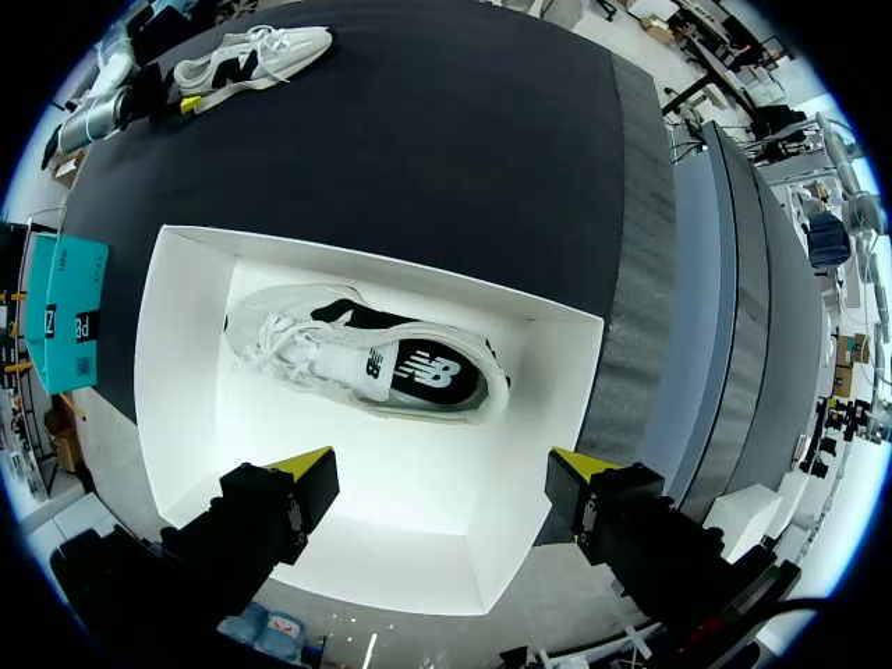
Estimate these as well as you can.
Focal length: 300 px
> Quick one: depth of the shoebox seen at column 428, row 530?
From the viewpoint of this photo, the shoebox seen at column 428, row 530 is 332 mm away.
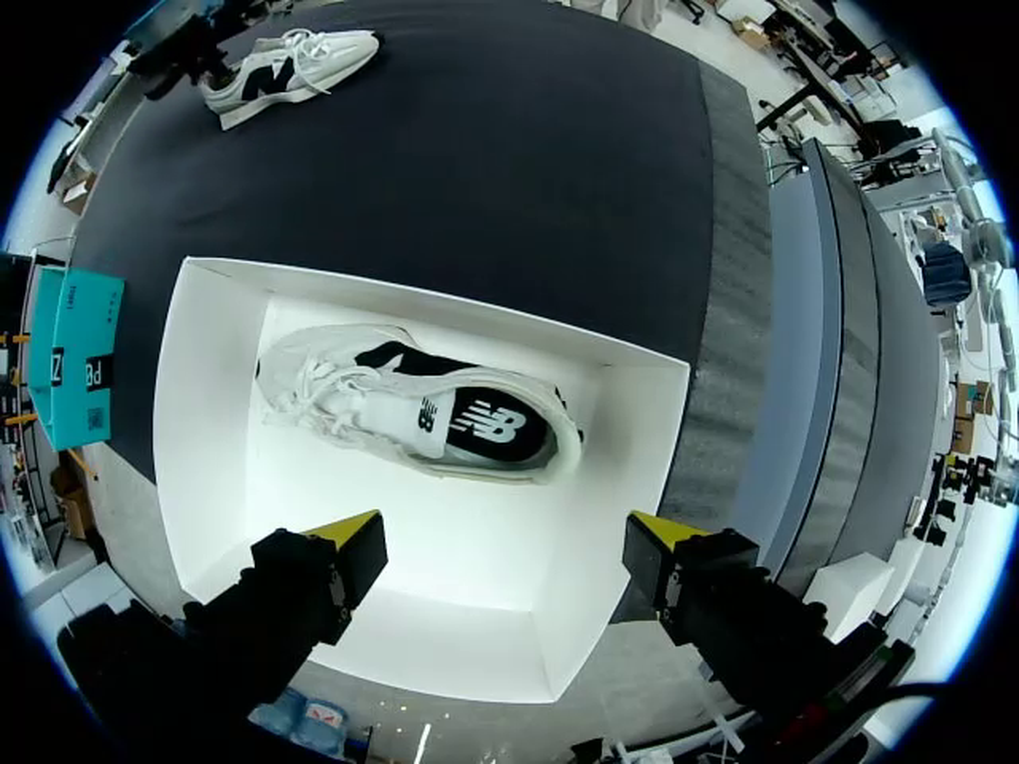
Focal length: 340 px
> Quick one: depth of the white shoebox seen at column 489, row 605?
From the viewpoint of this photo, the white shoebox seen at column 489, row 605 is 331 mm away.
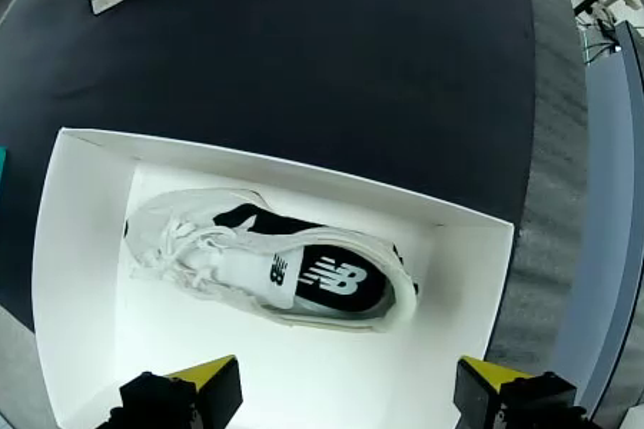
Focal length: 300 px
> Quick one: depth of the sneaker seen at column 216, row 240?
From the viewpoint of this photo, the sneaker seen at column 216, row 240 is 225 mm away.
